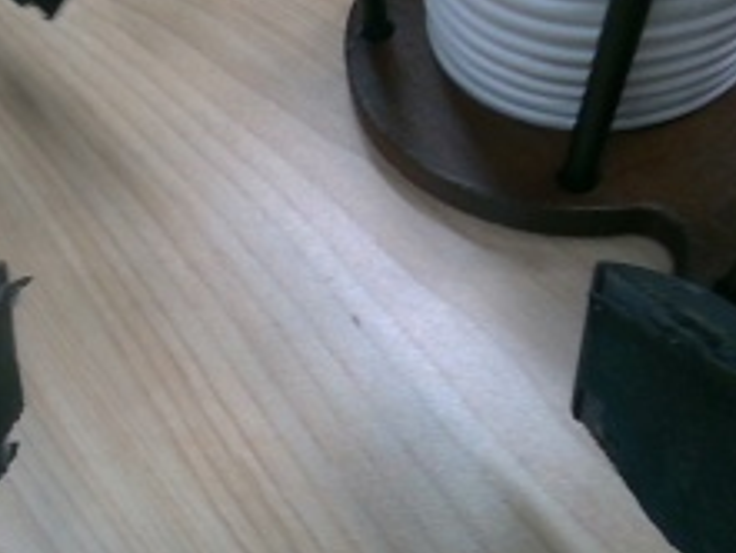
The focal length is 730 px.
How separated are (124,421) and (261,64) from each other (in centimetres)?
10.7

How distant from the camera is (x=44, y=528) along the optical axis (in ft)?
0.485

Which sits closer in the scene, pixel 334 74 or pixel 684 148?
pixel 684 148

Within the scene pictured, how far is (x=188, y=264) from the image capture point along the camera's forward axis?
176 millimetres

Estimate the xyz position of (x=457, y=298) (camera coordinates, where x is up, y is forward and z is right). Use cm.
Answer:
(-0.5, 16.7, 1.9)

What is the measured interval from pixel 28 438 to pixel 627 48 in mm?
145

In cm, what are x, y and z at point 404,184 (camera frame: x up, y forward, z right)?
(2.3, 18.2, 0.8)

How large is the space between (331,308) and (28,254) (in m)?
0.083

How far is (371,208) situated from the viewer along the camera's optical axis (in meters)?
0.180

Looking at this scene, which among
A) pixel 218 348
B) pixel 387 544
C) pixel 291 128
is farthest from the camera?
pixel 291 128

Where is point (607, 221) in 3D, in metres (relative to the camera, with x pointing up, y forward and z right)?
(0.012, 0.166, 0.050)

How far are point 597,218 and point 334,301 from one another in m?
0.059

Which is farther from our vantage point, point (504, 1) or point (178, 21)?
point (178, 21)

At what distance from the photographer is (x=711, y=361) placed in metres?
0.076

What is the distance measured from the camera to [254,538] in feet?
0.478

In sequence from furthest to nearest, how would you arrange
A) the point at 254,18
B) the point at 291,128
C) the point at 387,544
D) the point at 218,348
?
the point at 254,18
the point at 291,128
the point at 218,348
the point at 387,544

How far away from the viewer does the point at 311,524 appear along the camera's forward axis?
0.146m

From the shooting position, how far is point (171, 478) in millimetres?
152

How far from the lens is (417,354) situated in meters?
0.162

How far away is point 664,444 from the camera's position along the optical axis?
3.31 inches

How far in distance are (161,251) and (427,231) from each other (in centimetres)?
6.6

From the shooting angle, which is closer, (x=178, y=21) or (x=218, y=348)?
(x=218, y=348)

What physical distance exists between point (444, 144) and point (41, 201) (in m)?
0.109
